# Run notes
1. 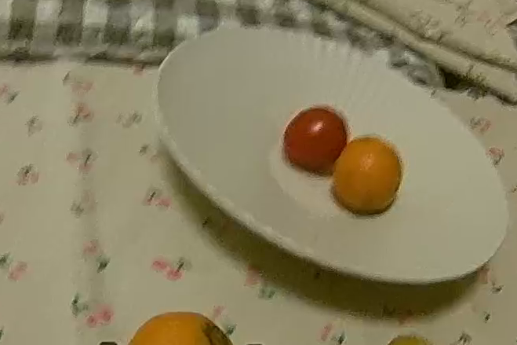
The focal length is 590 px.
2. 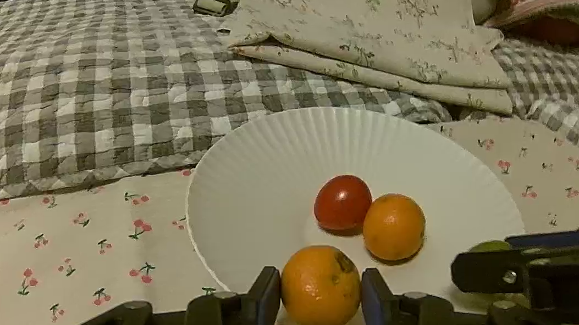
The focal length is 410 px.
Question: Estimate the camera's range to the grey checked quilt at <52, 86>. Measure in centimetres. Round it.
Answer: That's 28cm.

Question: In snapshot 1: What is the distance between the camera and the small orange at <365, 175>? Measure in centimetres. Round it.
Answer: 30cm from the camera.

